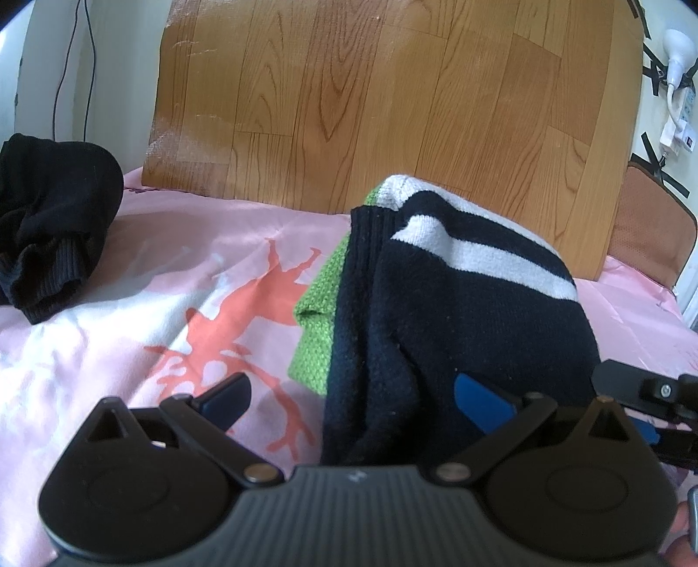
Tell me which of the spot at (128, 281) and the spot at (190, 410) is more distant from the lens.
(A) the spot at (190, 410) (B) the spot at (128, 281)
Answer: (B) the spot at (128, 281)
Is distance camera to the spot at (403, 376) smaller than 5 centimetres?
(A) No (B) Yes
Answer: (A) No
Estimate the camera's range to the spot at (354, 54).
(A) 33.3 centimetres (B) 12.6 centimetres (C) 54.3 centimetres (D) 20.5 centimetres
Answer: (A) 33.3 centimetres
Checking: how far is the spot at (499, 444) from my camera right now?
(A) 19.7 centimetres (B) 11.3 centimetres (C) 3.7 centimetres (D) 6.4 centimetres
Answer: (D) 6.4 centimetres
